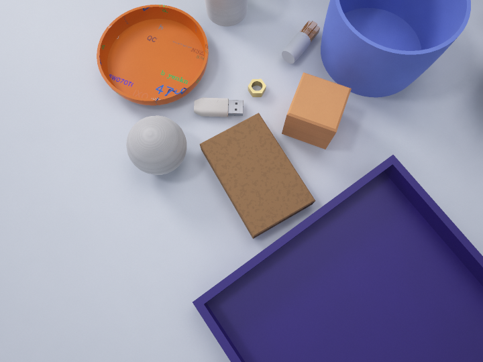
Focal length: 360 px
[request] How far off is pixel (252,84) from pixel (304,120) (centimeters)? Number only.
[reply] 7
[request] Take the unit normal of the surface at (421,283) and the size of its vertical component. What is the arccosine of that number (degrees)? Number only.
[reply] 0
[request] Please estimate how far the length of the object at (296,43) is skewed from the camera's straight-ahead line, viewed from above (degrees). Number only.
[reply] 37
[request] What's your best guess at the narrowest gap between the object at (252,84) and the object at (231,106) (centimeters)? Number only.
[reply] 1
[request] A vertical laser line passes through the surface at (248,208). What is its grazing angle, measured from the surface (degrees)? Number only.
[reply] 90
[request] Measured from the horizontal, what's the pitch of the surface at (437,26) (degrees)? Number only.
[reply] 86
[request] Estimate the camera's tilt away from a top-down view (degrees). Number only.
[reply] 16
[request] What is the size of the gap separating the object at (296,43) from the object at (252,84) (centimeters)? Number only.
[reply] 3
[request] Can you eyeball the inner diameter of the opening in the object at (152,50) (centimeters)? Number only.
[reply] 9
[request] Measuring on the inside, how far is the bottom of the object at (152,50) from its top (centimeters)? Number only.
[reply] 1
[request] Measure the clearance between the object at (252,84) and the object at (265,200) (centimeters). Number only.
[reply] 2
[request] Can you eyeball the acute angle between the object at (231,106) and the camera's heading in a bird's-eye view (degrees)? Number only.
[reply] 88
